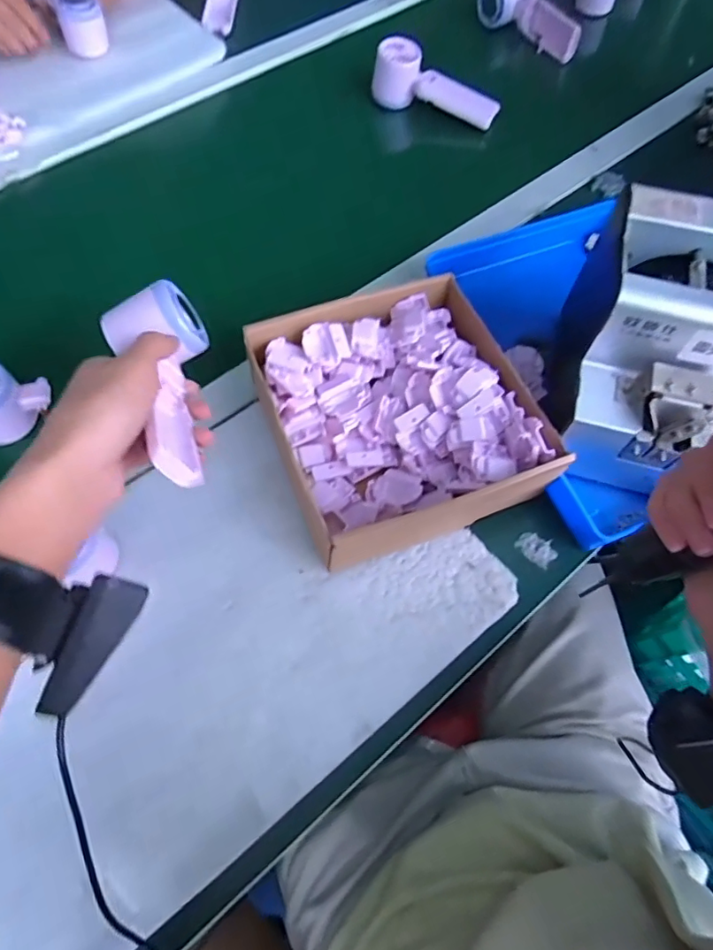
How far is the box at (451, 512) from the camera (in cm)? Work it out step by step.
Endpoints: (282, 462), (517, 372)
Actual span: about 21.0 cm
Span in pixels = sqrt((517 - 282)^2 + (462 - 372)^2) = 252 px
Focal length: about 530 px
Depth = focal length * actual span / span in pixels = 530 * 21.0 / 252 = 44.2 cm
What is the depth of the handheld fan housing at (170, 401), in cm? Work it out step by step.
Endpoints: (132, 296), (202, 484)
Actual span: about 13.5 cm
Span in pixels = sqrt((202 - 132)^2 + (484 - 296)^2) = 201 px
Depth = focal length * actual span / span in pixels = 530 * 13.5 / 201 = 35.6 cm
